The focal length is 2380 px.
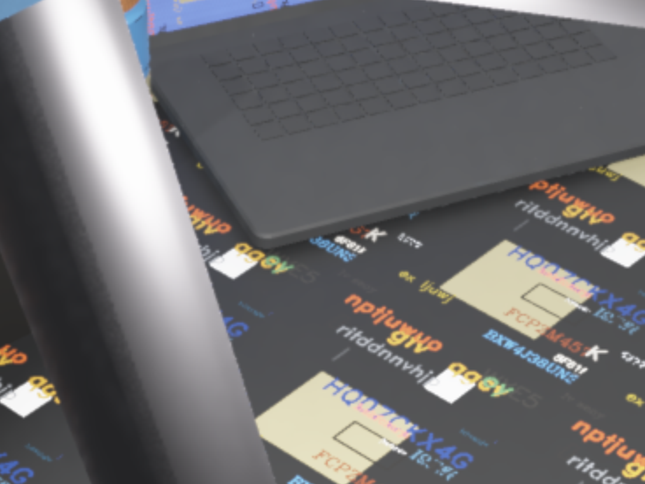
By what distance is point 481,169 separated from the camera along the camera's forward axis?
1.52m

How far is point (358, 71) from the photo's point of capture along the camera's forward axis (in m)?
1.61

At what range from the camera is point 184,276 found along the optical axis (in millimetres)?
914

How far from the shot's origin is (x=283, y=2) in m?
1.66

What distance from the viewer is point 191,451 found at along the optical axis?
95.2cm

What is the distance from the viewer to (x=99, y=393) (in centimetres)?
92.8

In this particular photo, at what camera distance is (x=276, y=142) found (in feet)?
5.07
